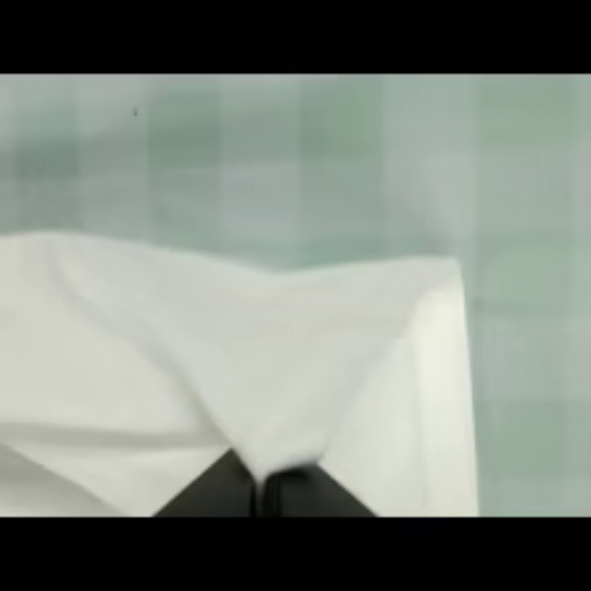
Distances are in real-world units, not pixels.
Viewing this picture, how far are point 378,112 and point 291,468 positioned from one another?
196mm

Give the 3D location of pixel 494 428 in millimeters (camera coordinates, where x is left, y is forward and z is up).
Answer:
(-115, 293, -49)

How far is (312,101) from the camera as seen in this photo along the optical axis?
29.5 centimetres

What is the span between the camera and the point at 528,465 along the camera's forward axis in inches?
11.44

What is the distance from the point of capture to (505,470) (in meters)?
0.294

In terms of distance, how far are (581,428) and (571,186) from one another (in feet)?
0.366

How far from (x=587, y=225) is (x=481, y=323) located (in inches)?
2.45

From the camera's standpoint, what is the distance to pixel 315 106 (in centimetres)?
29.5

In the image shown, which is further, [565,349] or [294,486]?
[565,349]

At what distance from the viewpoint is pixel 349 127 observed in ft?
0.969

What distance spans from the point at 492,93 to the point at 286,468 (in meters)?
0.210

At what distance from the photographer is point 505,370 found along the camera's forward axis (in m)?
0.289

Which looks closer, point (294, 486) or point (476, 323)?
point (294, 486)

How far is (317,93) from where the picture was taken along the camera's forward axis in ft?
0.964

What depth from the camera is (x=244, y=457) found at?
0.172 metres

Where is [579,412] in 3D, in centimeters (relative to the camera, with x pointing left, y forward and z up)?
(-15.0, 28.2, -3.9)

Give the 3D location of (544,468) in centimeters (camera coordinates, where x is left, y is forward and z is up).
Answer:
(-13.7, 28.9, -6.7)

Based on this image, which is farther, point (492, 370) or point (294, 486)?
point (492, 370)

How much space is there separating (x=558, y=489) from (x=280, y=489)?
0.639 feet

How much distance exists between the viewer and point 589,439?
28.2 centimetres

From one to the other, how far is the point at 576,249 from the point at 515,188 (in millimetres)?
39
